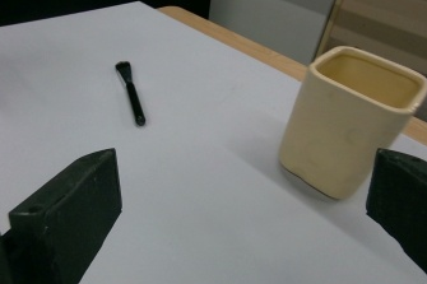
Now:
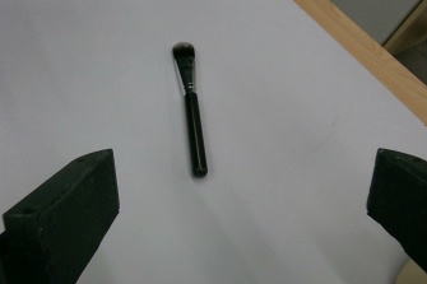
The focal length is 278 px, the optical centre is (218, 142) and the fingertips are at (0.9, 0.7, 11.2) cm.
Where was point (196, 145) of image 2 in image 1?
[136, 107]
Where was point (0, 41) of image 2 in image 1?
out of view
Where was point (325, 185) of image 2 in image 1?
[232, 118]
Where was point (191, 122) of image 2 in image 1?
[132, 98]
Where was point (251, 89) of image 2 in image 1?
[173, 79]
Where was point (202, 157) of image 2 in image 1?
[140, 112]
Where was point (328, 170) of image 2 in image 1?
[233, 111]
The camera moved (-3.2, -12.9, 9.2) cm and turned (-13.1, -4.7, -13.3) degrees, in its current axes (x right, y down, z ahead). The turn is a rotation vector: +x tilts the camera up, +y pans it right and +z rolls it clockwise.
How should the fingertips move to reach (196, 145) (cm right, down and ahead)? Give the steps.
Same point in image 1: (136, 107)
Lens distortion: small
Without the rotation = (136, 107) rotated by (13.1, 4.7, 13.3) degrees = (174, 25)
Parallax in y = 25 - 145 = -120 px
Pixels from centre = 25 - 142 = -117 px
Depth = (focal length * move down - pixels from centre * move ahead) / parallax = (278 * (-12.9) - (-117) * 9.2) / (-120) = (-3586.2 - (-1076.4)) / (-120) = -2509.8 / (-120) = 20.9 cm
Right of the camera = (x - centre x) * depth / focal length = (196 - 218) * 20.9 / 278 = -1.7 cm
Down from the camera = (y - centre y) * depth / focal length = (145 - 142) * 20.9 / 278 = 0.2 cm
Offset = (right, down, depth) - fingertips = (-1.7, 0.2, 20.9) - (0.9, 0.7, 11.2) = (-2.6, -0.5, 9.7) cm
Between the fingers? no
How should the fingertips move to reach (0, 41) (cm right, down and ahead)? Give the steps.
Same point in image 1: out of view, so can't triangulate
Depth ~ 23.4 cm
Right of the camera ~ -18.6 cm
Down from the camera ~ -8.6 cm
Offset = (right, down, depth) - fingertips = (-18.6, -8.6, 23.4) - (0.9, 0.7, 11.2) = (-19.5, -9.3, 12.2) cm
Between the fingers? no
